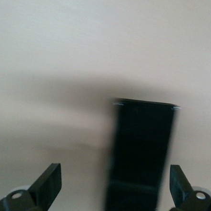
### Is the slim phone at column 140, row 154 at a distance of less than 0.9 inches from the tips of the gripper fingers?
nope

